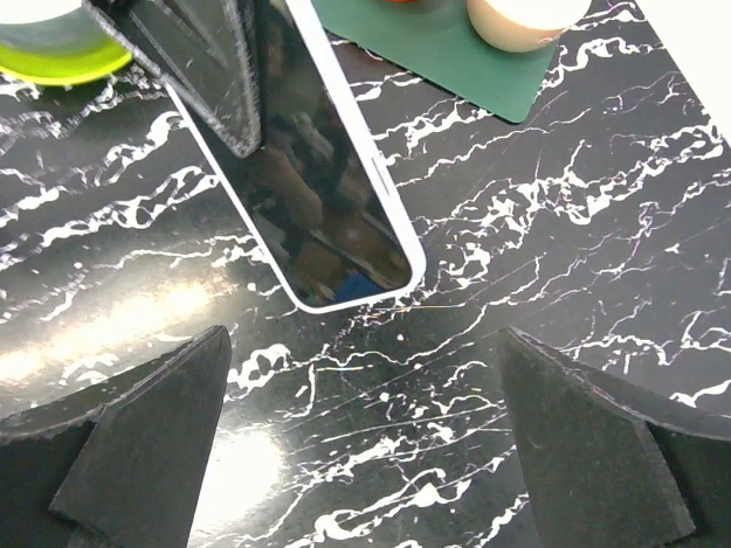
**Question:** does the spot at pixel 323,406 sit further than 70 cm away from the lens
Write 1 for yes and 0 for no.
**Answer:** 0

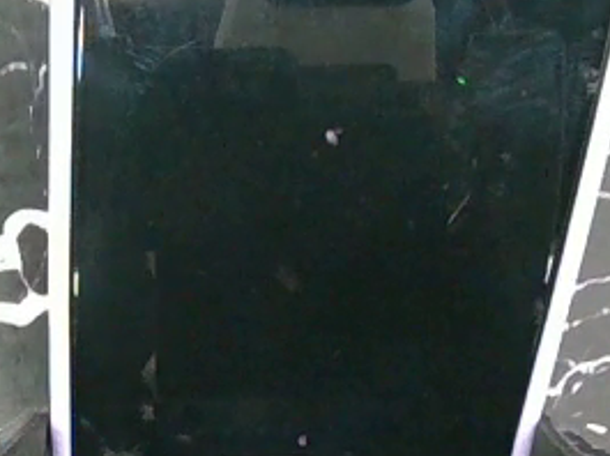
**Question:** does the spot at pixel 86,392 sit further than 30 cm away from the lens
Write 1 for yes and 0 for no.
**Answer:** 0

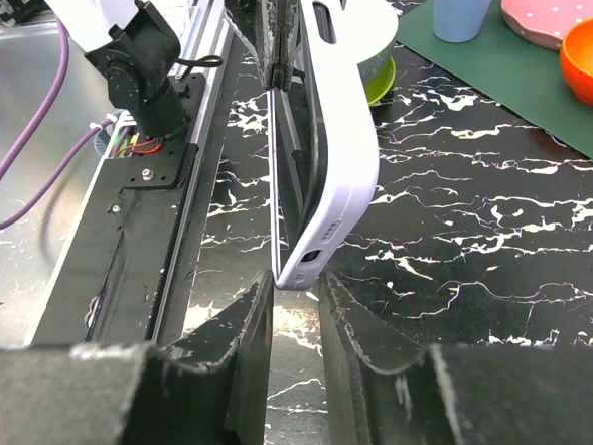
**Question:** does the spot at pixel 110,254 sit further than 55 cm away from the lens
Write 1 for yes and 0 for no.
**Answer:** 0

